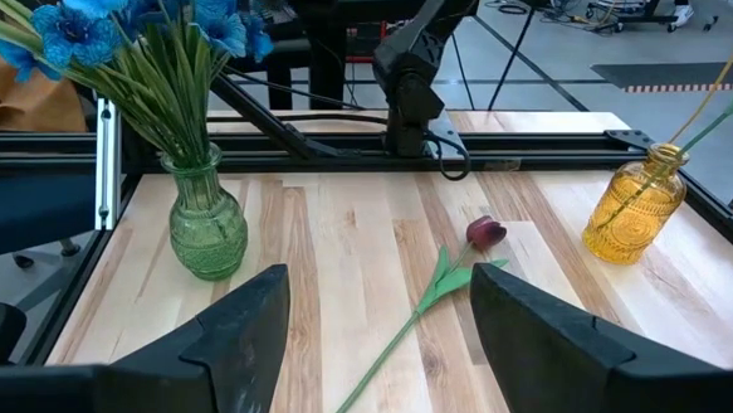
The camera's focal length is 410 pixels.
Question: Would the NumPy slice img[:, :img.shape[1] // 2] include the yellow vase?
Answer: no

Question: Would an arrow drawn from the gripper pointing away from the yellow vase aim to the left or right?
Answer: left

